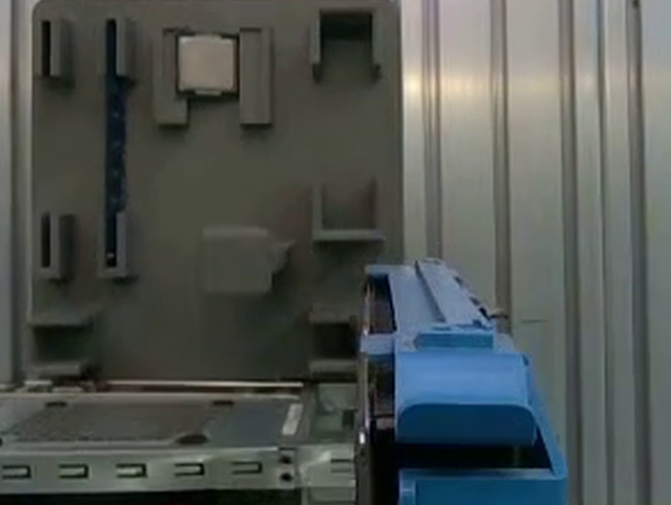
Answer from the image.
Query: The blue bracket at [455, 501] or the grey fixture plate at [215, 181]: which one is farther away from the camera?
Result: the grey fixture plate
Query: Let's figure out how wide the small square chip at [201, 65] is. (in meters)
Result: 0.033 m
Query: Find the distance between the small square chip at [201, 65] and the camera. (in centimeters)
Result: 50.7 cm
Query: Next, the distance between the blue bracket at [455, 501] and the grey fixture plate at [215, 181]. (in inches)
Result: 16.7 in
